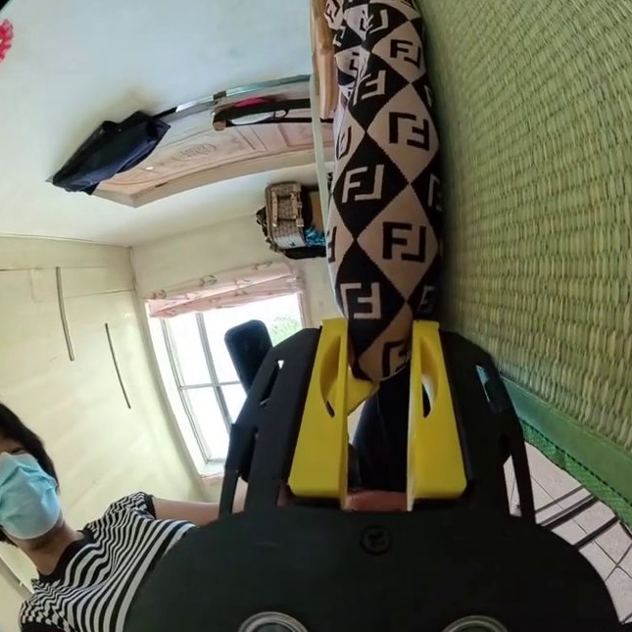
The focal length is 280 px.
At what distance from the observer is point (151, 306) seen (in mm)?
3394

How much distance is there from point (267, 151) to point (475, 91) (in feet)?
7.06

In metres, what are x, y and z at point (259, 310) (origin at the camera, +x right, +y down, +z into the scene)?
(-0.725, -0.080, 3.494)

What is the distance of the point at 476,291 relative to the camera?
140 millimetres

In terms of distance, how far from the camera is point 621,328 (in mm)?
46

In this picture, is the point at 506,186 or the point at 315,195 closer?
the point at 506,186

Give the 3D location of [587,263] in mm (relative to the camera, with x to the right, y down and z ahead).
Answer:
(87, -20, 59)

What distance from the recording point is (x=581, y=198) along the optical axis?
2.27 inches

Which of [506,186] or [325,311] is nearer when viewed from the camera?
[506,186]

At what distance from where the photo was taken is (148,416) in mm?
3337

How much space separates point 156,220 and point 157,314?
4.080ft

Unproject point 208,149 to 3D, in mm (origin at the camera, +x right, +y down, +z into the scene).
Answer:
(-771, -1101, 1634)

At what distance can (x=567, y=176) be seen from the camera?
0.06m

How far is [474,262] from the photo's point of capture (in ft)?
0.46

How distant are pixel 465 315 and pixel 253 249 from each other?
326.1 centimetres

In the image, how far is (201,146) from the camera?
5.115 ft

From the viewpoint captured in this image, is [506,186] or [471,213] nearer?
[506,186]

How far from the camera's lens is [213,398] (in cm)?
392.9

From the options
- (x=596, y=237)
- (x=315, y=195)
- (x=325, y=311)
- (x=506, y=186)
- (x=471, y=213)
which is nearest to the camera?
(x=596, y=237)

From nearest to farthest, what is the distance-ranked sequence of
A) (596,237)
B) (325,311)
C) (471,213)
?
1. (596,237)
2. (471,213)
3. (325,311)

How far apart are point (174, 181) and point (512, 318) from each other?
266.4 centimetres

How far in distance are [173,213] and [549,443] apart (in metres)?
3.19

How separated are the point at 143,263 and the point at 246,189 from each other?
1.93 meters
